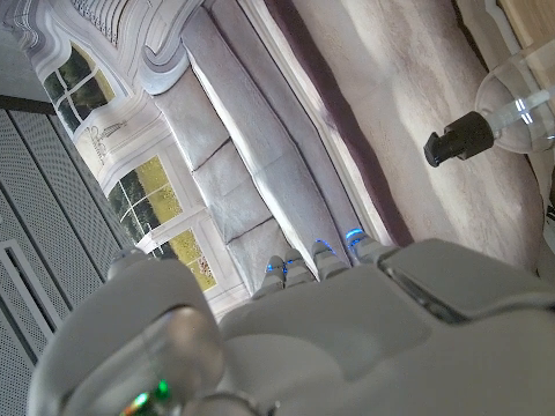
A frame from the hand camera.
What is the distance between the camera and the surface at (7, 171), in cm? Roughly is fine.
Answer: 109 cm
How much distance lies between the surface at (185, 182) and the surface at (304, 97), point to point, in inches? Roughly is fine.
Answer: 14 in
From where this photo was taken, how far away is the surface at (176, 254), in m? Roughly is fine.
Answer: 0.63 m
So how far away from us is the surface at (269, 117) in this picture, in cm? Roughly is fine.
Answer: 51 cm
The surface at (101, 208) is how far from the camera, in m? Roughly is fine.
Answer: 1.46 m
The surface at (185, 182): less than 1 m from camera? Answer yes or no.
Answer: Yes
